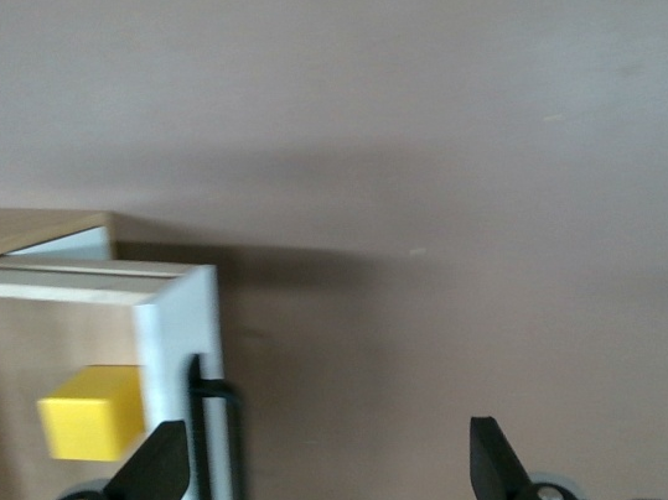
100 cm: is point (1, 103) farther than that from the camera? Return a boolean. Answer: false
Relative to the camera, is point (93, 175) nearer than point (104, 400)? Return a boolean. Answer: false
I'm wondering how far point (68, 176) is from point (170, 244). Answer: approximately 12.7 cm
How much farther than point (539, 72) is point (312, 391) from the camera? Answer: approximately 12.6 cm
Compute the depth of point (68, 176) in camera coordinates. Answer: approximately 50.2 cm
